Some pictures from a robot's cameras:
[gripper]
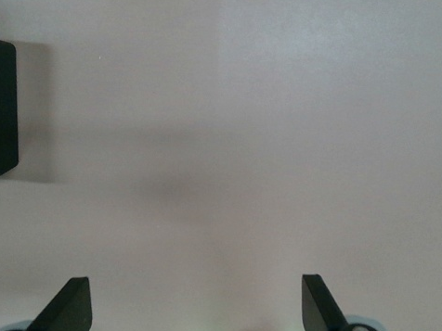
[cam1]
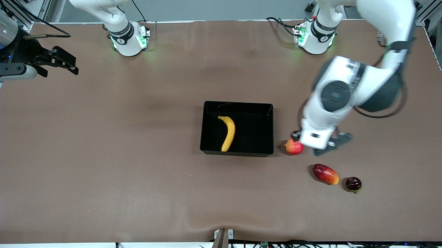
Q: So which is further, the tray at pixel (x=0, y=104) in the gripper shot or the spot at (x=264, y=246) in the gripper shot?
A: spot at (x=264, y=246) in the gripper shot
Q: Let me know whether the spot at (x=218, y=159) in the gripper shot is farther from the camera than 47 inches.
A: Nope.
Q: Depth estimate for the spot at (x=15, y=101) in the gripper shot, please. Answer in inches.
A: 24.8
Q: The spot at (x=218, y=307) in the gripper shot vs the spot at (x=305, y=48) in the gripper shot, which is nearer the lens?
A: spot at (x=305, y=48) in the gripper shot
